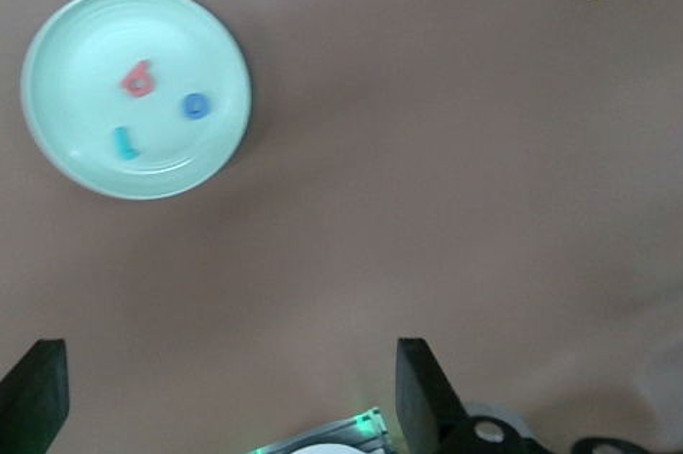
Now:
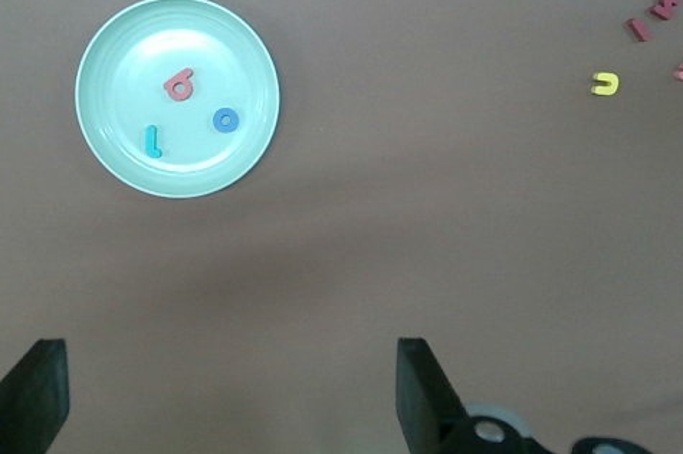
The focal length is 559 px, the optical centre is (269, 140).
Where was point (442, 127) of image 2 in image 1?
[427, 66]
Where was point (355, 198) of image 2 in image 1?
[347, 157]
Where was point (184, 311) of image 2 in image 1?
[196, 296]
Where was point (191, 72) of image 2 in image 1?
[148, 63]
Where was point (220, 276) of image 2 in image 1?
[224, 258]
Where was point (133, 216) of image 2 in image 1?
[122, 219]
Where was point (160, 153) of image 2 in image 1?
[134, 153]
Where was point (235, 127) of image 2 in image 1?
[207, 111]
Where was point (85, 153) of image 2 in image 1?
[56, 168]
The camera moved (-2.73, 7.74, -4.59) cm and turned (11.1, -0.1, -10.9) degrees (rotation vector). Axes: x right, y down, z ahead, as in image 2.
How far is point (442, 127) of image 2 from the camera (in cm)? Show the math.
Match in image 1: (427, 66)
Lens distortion: small
Corrected for the turn = (427, 66) rotated by (-11.1, 0.1, 10.9) degrees = (429, 205)
Shift in y = 205 - 127 = 78 px
Pixels from centre = 205 - 140 = 65 px
Depth = (focal length · move down - pixels from centre · move ahead) / shift = (559 · 7.74 - 65 · (-4.59)) / 78 = (4326.66 - (-298.35)) / 78 = 4625.01 / 78 = 59.3 cm
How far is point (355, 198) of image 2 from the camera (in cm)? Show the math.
Match in image 1: (347, 157)
Lens distortion: small
Corrected for the turn = (347, 157) rotated by (-11.1, 0.1, 10.9) degrees = (335, 282)
Shift in y = 282 - 198 = 84 px
Pixels from centre = 282 - 140 = 142 px
Depth = (focal length · move down - pixels from centre · move ahead) / shift = (559 · 7.74 - 142 · (-4.59)) / 84 = (4326.66 - (-651.78)) / 84 = 4978.44 / 84 = 59.3 cm
